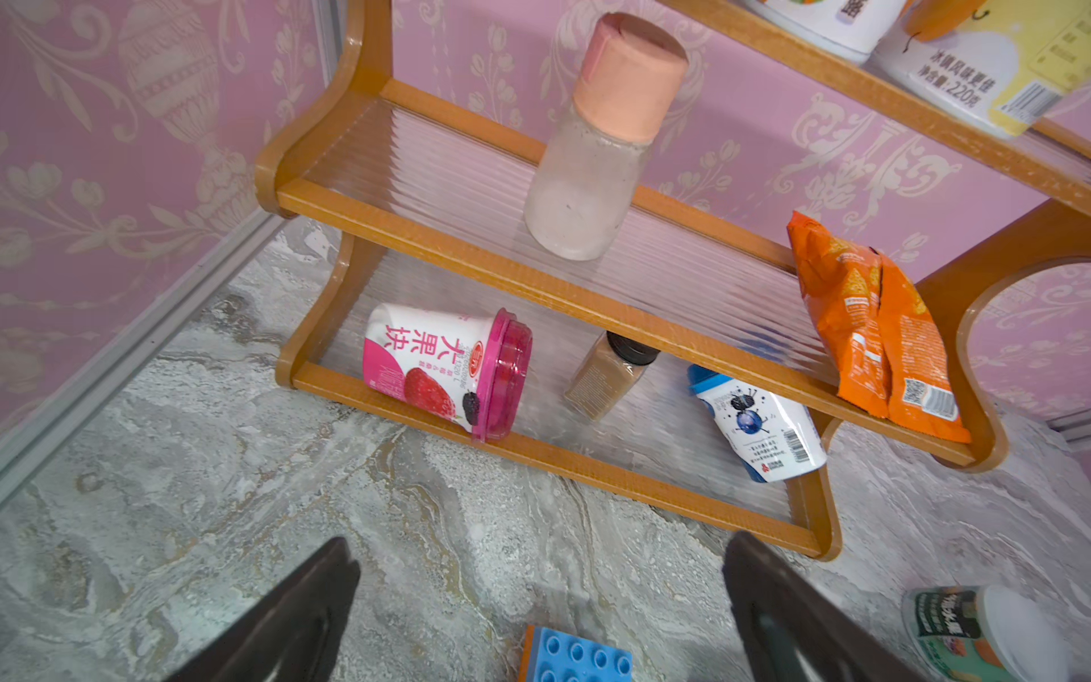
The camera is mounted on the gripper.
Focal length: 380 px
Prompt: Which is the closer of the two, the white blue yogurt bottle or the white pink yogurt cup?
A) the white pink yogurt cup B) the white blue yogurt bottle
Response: A)

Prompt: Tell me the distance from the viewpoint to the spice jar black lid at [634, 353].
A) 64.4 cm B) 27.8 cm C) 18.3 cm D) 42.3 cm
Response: B)

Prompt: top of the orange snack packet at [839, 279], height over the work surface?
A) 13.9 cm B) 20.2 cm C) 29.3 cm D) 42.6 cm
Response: B)

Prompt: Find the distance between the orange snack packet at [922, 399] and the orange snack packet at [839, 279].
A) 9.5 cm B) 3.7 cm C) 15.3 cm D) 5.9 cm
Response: A)

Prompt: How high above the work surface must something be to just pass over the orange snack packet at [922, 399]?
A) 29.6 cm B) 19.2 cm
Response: B)

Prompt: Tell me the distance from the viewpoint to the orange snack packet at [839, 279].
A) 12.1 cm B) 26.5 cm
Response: B)

